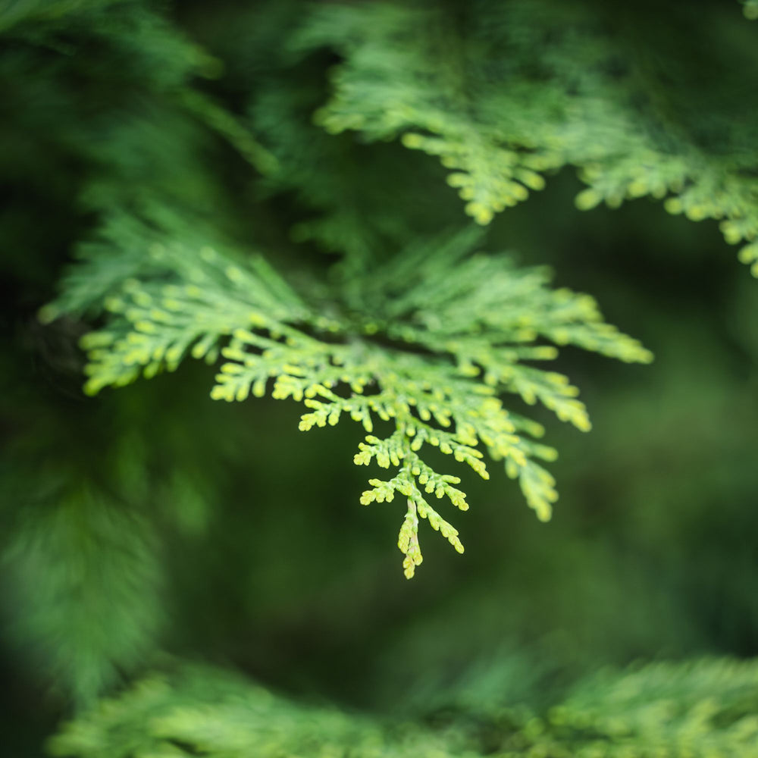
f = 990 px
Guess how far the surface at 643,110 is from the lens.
I'd say 22.7 cm.
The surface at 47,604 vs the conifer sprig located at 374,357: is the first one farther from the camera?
Yes.
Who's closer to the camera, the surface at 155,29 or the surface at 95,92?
The nearer one is the surface at 155,29.
